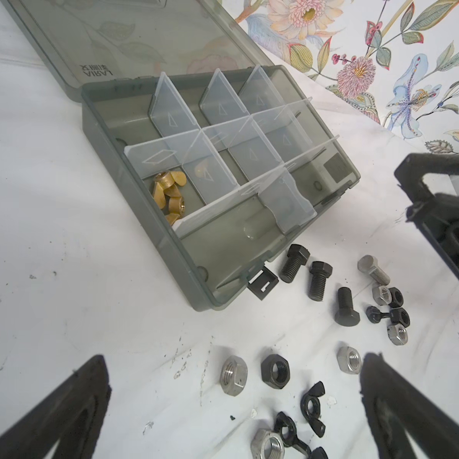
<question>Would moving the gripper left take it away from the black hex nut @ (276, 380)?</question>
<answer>Yes.</answer>
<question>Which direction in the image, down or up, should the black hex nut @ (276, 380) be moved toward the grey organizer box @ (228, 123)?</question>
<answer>Up.</answer>
